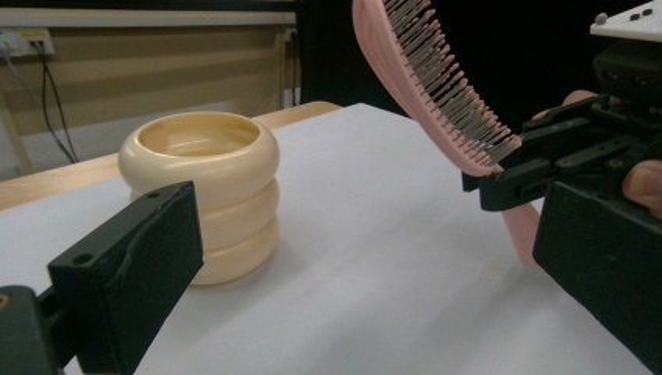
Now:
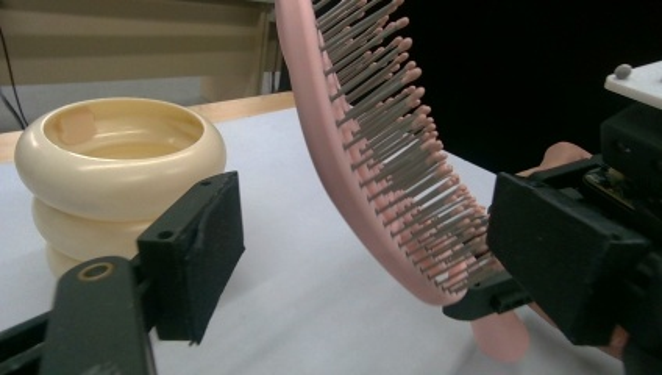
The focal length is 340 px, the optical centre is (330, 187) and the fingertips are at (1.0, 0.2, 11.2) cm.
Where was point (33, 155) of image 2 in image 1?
[131, 162]
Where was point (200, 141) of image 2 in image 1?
[256, 141]
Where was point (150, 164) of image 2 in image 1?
[217, 161]
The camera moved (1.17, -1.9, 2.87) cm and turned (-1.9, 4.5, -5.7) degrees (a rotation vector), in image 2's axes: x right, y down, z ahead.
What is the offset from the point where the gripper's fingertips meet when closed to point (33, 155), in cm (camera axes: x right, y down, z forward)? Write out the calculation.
Same point in image 1: (131, 162)
Lens distortion: small
Corrected for the turn = (131, 162) rotated by (1.9, -4.5, 5.7) degrees = (97, 127)
Shift in x = 97 - 33 = 64 px
Pixels from centre = 97 - 330 = -233 px
Depth = (focal length * move right - pixels from centre * move ahead) / shift = (340 * 1.17 - (-233) * 2.87) / 64 = (397.8 - (-668.71)) / 64 = 1066.51 / 64 = 16.7 cm
Right of the camera ≈ -14.8 cm
Down from the camera ≈ -1.6 cm
From the fingertips = (right, down, depth) - fingertips = (-14.8, -1.6, 16.7) - (1.0, 0.2, 11.2) = (-15.8, -1.8, 5.5) cm
Between the fingers? no
